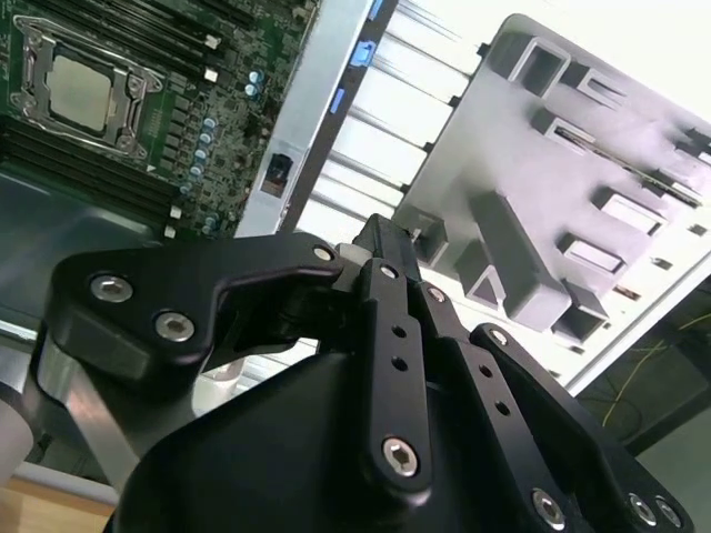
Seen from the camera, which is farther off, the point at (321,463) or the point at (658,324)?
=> point at (658,324)
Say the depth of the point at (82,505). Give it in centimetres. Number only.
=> 97.2
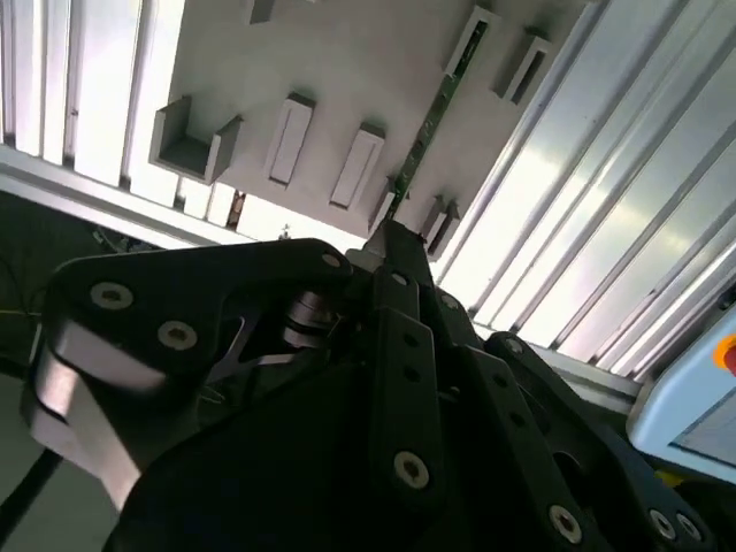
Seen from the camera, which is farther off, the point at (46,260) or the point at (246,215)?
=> point at (46,260)
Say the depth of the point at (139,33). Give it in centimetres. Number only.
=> 27.3
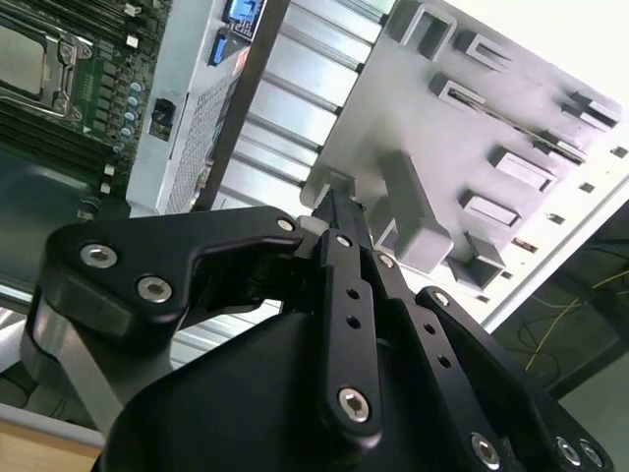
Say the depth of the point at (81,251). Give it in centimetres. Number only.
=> 7.3
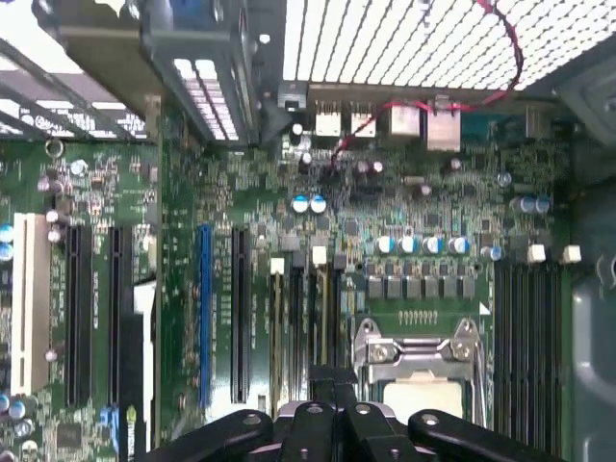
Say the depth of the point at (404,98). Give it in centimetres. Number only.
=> 18.0
